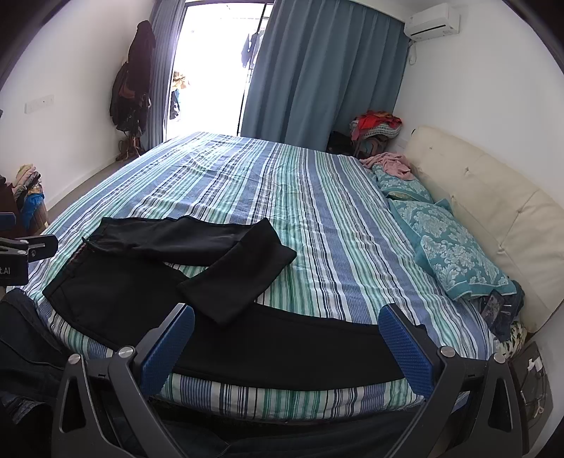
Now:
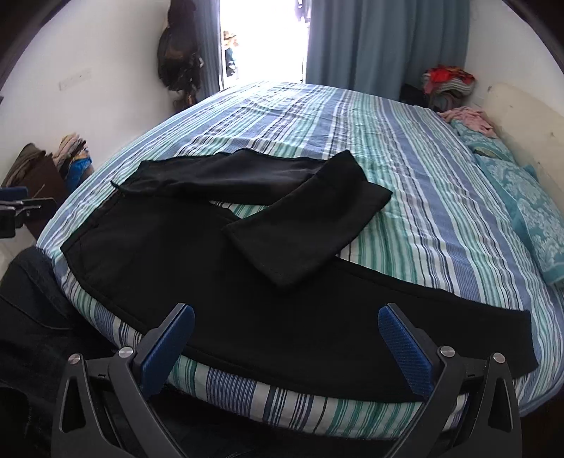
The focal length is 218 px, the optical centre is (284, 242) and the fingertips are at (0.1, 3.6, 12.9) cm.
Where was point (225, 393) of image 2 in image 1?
[193, 393]
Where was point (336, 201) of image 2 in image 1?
[253, 263]
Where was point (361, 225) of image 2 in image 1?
[271, 279]
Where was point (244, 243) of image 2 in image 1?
[193, 297]
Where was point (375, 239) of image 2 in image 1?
[283, 287]
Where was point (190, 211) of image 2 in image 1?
[152, 271]
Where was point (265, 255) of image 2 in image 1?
[208, 303]
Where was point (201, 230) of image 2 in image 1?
[162, 287]
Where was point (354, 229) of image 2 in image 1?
[266, 283]
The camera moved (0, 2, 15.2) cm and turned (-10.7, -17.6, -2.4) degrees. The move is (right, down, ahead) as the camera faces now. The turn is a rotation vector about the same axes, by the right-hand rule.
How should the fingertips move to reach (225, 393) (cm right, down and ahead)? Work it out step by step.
In image 1: (193, 393)
Lens distortion: too large to triangulate
Depth by eye ≈ 17.8 cm
Right of the camera ≈ -6.2 cm
Down from the camera ≈ 15.6 cm
Offset = (right, down, depth) - fingertips = (-6.2, 15.6, 17.8) - (0.1, 3.6, 12.9) = (-6.3, 12.0, 4.9) cm
Would closing now pinch that exact spot? no
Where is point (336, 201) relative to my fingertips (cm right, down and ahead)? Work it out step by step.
In image 1: (253, 263)
Lens distortion: too large to triangulate
Depth by eye ≈ 32.1 cm
Right of the camera ≈ 7.8 cm
Down from the camera ≈ -6.2 cm
Offset = (right, down, depth) - fingertips = (7.8, -6.2, 32.1) - (0.1, 3.6, 12.9) = (7.7, -9.8, 19.2) cm
Would closing now pinch that exact spot? no
